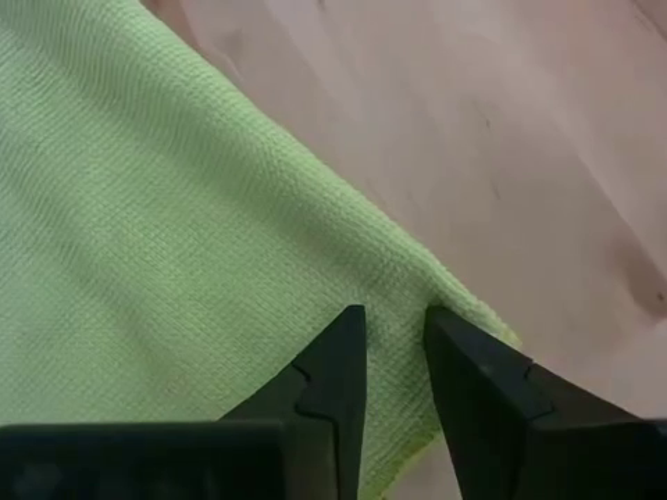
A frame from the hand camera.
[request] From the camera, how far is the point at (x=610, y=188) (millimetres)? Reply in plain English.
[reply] The point at (x=610, y=188) has a depth from the camera of 104 millimetres.
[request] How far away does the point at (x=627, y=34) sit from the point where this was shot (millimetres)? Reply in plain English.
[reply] The point at (x=627, y=34) has a depth from the camera of 106 millimetres.
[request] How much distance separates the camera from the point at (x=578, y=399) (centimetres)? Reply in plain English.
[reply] The camera sees the point at (x=578, y=399) at a depth of 6.1 centimetres.
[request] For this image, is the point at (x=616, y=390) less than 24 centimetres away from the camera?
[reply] Yes
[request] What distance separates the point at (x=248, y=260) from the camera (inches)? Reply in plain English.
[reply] Measured from the camera, the point at (x=248, y=260) is 4.6 inches away.
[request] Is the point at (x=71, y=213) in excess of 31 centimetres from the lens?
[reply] No
